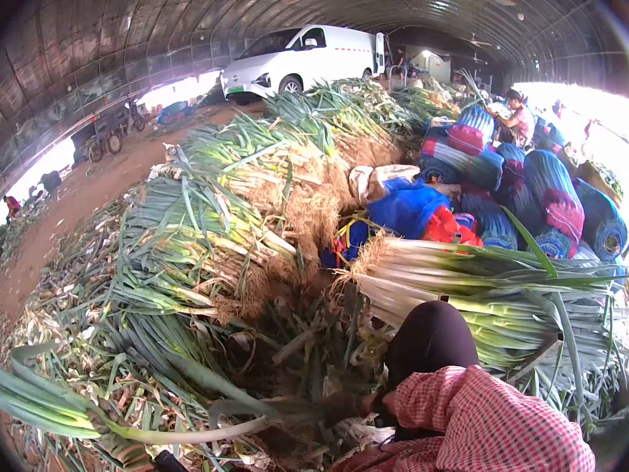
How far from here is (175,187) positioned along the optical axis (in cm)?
97.2

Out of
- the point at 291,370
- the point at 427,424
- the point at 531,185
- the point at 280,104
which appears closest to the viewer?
the point at 427,424

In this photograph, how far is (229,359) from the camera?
75.7 centimetres

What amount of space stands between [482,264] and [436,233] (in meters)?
0.34

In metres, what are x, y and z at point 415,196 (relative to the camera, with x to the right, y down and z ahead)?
(0.472, -0.186, 1.051)

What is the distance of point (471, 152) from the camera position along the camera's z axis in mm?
1221

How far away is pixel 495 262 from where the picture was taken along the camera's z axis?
1.788 ft

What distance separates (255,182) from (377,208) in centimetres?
59.0

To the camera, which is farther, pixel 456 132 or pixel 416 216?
pixel 456 132

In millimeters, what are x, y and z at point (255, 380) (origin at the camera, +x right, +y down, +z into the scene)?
(-201, 492, 701)

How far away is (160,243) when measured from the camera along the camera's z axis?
939 mm

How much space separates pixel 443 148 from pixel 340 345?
1.35 metres

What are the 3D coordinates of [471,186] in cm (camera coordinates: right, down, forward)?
(104.0, -33.8, 133.5)

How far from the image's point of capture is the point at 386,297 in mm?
670

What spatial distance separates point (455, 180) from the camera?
137.7 cm

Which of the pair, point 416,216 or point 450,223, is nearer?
point 450,223

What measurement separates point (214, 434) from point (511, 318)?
0.73 metres

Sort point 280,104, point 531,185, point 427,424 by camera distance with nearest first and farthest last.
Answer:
point 427,424 → point 531,185 → point 280,104

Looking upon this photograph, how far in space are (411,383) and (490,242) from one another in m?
0.86

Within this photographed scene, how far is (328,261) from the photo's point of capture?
1186mm

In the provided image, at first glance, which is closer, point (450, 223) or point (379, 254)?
point (379, 254)

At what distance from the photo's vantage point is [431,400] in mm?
292

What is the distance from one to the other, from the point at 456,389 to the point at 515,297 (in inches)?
12.79
